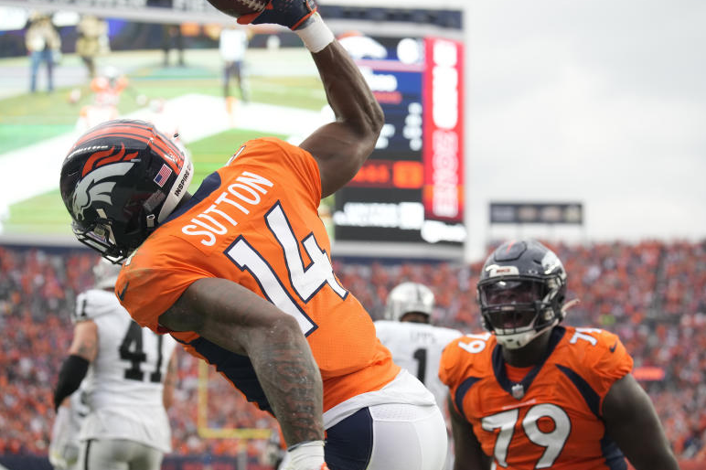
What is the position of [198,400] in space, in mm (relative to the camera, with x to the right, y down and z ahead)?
(-3899, 4201, 23217)

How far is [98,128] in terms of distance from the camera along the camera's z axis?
2397 mm

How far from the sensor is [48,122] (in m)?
22.1

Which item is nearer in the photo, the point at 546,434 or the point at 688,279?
the point at 546,434

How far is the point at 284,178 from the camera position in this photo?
2.44m

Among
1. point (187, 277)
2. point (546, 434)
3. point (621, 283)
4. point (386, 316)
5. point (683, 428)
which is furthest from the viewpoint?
point (621, 283)

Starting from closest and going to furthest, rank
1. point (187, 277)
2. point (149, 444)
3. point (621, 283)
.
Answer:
point (187, 277), point (149, 444), point (621, 283)

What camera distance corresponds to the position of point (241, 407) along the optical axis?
76.3ft

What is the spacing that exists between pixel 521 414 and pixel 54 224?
779 inches

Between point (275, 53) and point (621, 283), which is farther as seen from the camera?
point (621, 283)

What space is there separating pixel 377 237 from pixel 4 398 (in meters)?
10.1

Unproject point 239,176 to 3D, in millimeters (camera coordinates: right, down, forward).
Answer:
(-300, -153, 2399)

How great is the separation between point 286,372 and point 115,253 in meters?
0.77

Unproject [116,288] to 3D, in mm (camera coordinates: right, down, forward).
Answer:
(-550, 124, 2134)

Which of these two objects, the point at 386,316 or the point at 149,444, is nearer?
the point at 149,444

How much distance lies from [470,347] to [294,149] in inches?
64.7

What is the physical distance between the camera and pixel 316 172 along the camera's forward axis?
259cm

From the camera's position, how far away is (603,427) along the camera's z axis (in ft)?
11.4

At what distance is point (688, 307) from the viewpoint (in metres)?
27.0

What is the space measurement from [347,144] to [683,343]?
2400 centimetres

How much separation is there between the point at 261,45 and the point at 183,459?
1028cm

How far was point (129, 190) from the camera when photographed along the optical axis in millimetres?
2326

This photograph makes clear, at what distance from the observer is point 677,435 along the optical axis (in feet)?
71.1
